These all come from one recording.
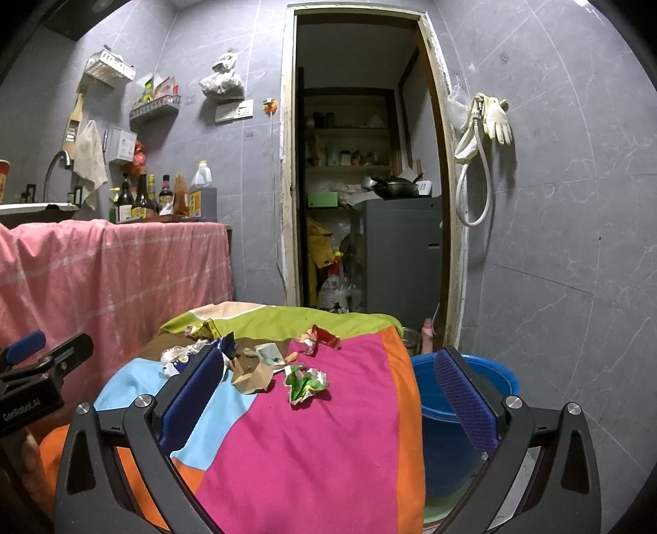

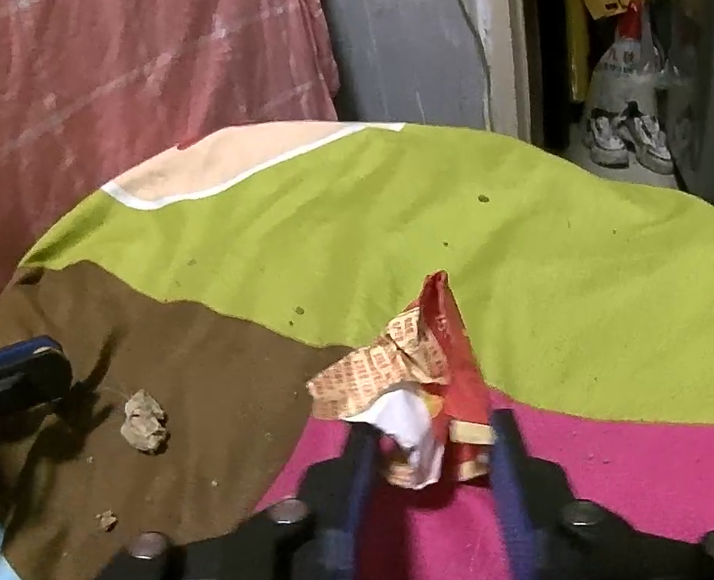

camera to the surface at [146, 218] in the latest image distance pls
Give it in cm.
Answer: approx. 29.8 cm
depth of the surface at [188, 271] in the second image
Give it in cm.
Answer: approx. 25.3 cm
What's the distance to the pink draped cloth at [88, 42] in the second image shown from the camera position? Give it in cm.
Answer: approx. 31.4 cm
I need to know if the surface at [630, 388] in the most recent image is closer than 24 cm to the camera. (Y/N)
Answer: Y
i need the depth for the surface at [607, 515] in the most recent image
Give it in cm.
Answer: approx. 7.0 cm
